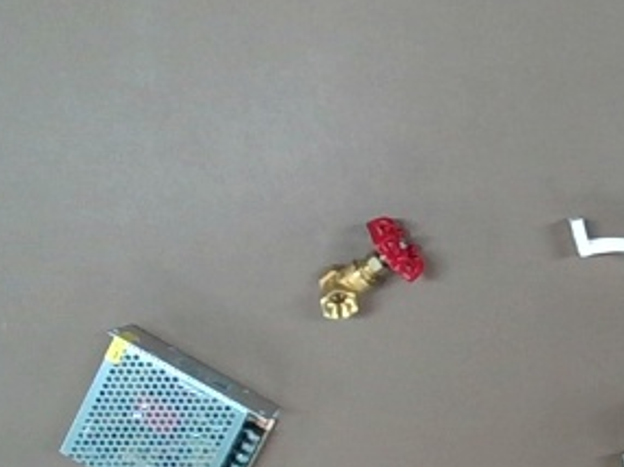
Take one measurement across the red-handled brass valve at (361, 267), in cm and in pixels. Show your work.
True span ≈ 7.3 cm
Endpoints: (320, 292), (409, 240)
Span in pixels = √((409 − 320)² + (292 − 240)²) = 103 px
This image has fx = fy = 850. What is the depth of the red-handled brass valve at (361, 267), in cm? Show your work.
Distance from the camera = focal length × true span ÷ span in pixels = 850 × 7.3 ÷ 103 = 60.2 cm
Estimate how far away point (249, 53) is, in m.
0.60
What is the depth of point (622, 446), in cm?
61.9
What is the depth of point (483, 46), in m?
0.59
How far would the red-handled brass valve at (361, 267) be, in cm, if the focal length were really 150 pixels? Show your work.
Distance from the camera = focal length × true span ÷ span in pixels = 150 × 7.3 ÷ 103 = 10.6 cm
